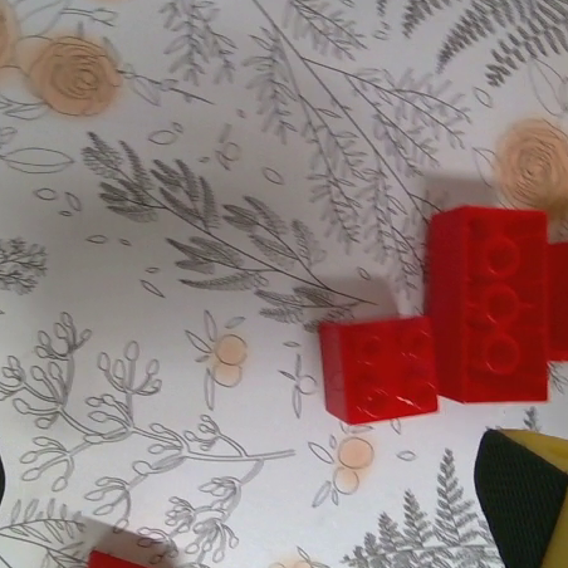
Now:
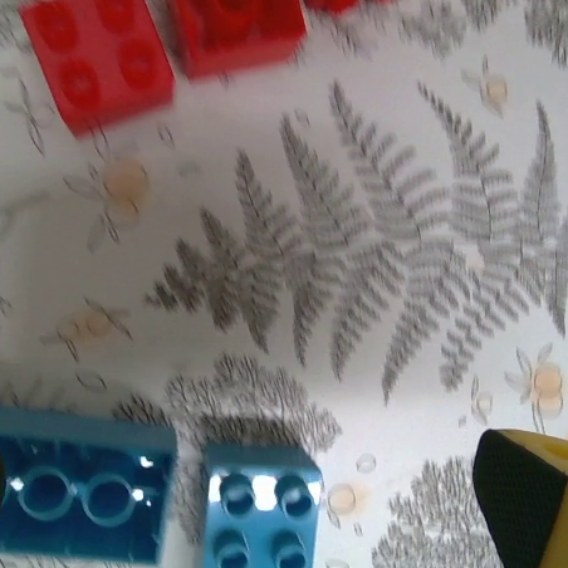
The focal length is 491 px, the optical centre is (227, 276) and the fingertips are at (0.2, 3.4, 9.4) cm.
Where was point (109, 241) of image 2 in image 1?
[330, 501]
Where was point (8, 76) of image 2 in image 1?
[289, 347]
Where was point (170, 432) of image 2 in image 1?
out of view
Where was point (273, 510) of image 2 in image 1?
out of view
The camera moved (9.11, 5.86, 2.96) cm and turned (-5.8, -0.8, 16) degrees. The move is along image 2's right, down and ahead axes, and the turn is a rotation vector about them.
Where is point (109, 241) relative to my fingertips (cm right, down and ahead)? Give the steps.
Match in image 1: (330, 501)
Lens distortion: small
Corrected for the turn = (330, 501) rotated by (5.8, 0.8, -16) degrees = (383, 408)
Shift in x = 383 − 109 = 274 px
Pixels from centre = 383 − 227 = 156 px
Depth = (focal length × move right − pixels from centre × move ahead) / shift = (491 × 9.11 − 156 × 2.96) / 274 = (4473.01 − 461.76) / 274 = 4011.25 / 274 = 14.6 cm
Right of the camera = (x − centre x) × depth / focal length = (109 − 227) × 14.6 / 491 = -3.5 cm
Down from the camera = (y − centre y) × depth / focal length = (241 − 276) × 14.6 / 491 = -1.0 cm
Offset = (right, down, depth) − fingertips = (-3.5, -1.0, 14.6) − (0.2, 3.4, 9.4) = (-3.7, -4.4, 5.2) cm
Between the fingers? no
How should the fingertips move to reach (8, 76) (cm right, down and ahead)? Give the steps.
Match in image 1: (289, 347)
Lens distortion: small
Corrected for the turn = (289, 347) rotated by (5.8, 0.8, -16) degrees = (306, 277)
Shift in x = 306 − 8 = 298 px
Pixels from centre = 306 − 227 = 79 px
Depth = (focal length × move right − pixels from centre × move ahead) / shift = (491 × 9.11 − 79 × 2.96) / 298 = (4473.01 − 233.84) / 298 = 4239.17 / 298 = 14.2 cm
Right of the camera = (x − centre x) × depth / focal length = (8 − 227) × 14.2 / 491 = -6.3 cm
Down from the camera = (y − centre y) × depth / focal length = (76 − 276) × 14.2 / 491 = -5.8 cm
Offset = (right, down, depth) − fingertips = (-6.3, -5.8, 14.2) − (0.2, 3.4, 9.4) = (-6.5, -9.2, 4.8) cm
Between the fingers? no
